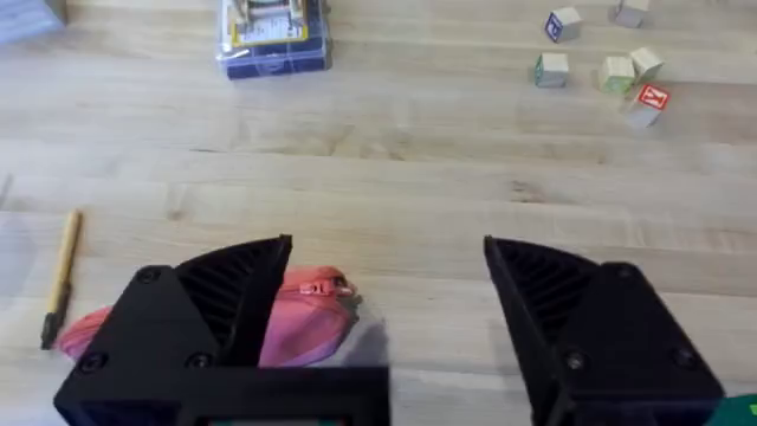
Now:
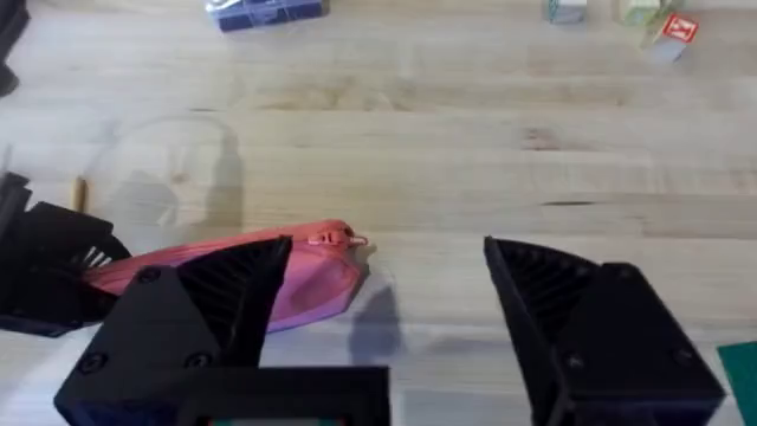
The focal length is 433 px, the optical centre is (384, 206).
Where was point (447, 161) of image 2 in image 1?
[439, 209]
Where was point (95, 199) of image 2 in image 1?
[90, 232]
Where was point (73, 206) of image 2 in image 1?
[69, 239]
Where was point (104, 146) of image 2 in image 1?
[104, 181]
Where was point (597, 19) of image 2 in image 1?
[579, 85]
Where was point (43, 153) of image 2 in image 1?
[42, 185]
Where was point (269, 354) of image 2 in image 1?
hidden
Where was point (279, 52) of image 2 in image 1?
[282, 100]
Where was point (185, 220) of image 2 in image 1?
[179, 257]
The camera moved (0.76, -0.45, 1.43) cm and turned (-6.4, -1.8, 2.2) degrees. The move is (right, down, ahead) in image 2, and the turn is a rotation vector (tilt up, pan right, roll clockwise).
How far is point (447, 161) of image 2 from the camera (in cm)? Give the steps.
Same point in image 1: (439, 209)
Lens distortion: small
Without the rotation = (439, 209) rotated by (6.4, 1.8, -2.2) degrees = (452, 158)
Disparity in x = 452 - 447 = 5 px, too small to triangulate
Estimated depth: about 45.2 cm
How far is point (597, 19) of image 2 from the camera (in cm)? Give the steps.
Same point in image 1: (579, 85)
Lens distortion: small
Without the rotation = (579, 85) rotated by (6.4, 1.8, -2.2) degrees = (598, 20)
Disparity in x = 598 - 597 = 1 px, too small to triangulate
Estimated depth: about 49.8 cm
